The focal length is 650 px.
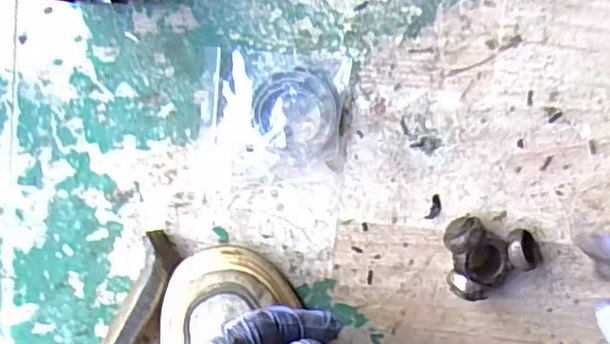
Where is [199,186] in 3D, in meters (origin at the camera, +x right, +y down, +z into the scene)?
(-0.081, 0.011, 0.494)

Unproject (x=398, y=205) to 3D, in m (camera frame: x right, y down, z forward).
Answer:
(0.071, 0.025, 0.488)

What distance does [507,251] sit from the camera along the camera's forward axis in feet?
1.533

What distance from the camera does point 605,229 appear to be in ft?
1.596

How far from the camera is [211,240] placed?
0.498 m

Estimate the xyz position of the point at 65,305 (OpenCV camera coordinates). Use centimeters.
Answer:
(-18.9, 10.5, 50.8)

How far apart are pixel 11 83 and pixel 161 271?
181 mm

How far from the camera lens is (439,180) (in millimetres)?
487

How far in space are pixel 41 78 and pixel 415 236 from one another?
306 mm

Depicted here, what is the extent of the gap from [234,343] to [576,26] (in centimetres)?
32.7

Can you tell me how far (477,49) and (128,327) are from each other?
33.1 centimetres

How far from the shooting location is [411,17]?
46.9cm

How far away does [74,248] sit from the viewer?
504 millimetres

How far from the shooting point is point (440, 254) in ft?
1.616

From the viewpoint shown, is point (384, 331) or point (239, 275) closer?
point (239, 275)

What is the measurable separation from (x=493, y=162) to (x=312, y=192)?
0.450ft

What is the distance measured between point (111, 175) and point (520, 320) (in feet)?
1.091

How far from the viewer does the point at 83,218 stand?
0.499 m

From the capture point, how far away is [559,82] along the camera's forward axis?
47.2 cm
